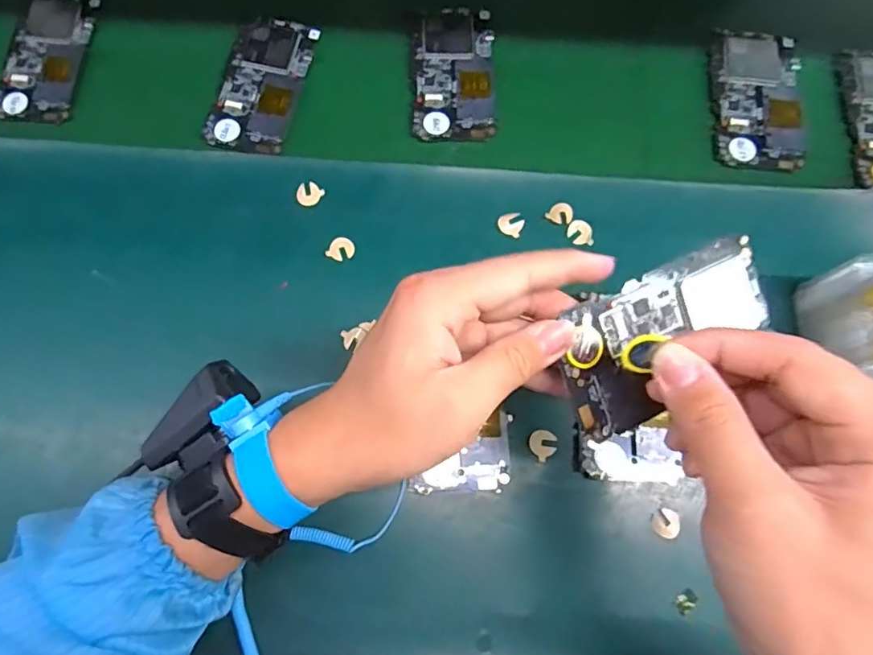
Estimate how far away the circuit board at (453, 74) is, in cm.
44.3
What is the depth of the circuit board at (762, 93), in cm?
42.7
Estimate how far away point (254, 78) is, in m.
0.44
